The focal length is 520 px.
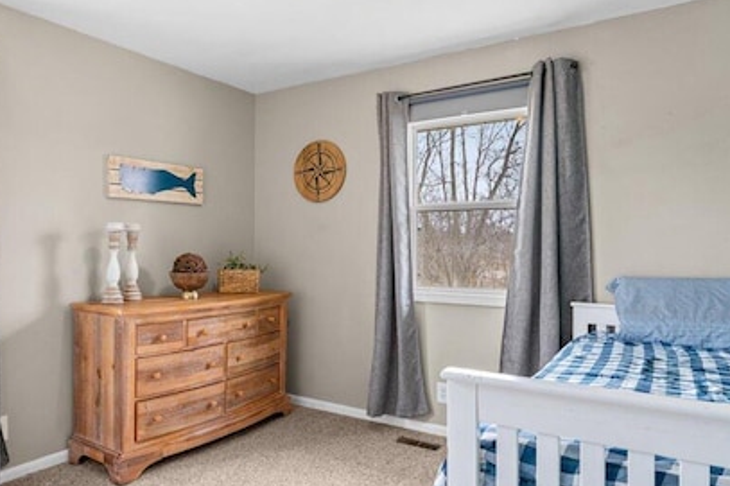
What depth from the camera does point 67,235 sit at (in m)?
2.65

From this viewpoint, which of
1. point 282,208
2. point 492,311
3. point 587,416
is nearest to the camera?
point 587,416

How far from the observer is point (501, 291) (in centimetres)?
316

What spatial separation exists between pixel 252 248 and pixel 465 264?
1.64 m

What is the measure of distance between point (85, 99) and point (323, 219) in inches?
67.3

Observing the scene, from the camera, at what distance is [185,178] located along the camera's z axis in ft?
11.1

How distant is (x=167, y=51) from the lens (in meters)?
3.07

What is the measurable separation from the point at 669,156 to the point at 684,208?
26 centimetres

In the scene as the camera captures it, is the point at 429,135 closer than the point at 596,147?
No

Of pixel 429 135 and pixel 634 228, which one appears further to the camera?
pixel 429 135

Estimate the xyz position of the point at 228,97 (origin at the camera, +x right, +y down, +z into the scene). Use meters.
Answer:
(-1.03, -1.08, 3.78)

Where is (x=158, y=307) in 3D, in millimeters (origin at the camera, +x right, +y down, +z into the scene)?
(-1089, 340, 2611)

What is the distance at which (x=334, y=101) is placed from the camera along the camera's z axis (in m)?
3.67

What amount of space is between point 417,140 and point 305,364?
1769 millimetres

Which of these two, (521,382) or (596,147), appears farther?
(596,147)

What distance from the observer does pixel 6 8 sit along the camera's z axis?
238 cm

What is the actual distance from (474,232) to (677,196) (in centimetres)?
104

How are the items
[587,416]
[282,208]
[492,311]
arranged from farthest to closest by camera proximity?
[282,208]
[492,311]
[587,416]

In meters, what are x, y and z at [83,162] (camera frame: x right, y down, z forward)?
(-1.58, -0.45, 2.73)

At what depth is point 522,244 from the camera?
2.91 m

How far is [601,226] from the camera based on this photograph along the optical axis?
2.88 meters

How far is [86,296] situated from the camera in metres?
2.75

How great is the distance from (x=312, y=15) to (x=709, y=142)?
2014mm
